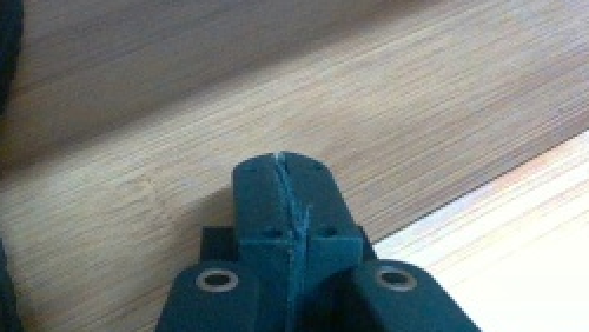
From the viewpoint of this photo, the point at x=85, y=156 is twelve centimetres away.
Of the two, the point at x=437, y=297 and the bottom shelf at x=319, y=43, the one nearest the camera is the point at x=437, y=297.
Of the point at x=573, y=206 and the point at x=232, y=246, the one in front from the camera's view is the point at x=232, y=246.
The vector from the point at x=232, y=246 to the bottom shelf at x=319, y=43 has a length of eight centimetres.
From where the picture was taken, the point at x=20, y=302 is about ten centimetres away.
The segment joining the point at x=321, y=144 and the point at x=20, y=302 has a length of eight centimetres.
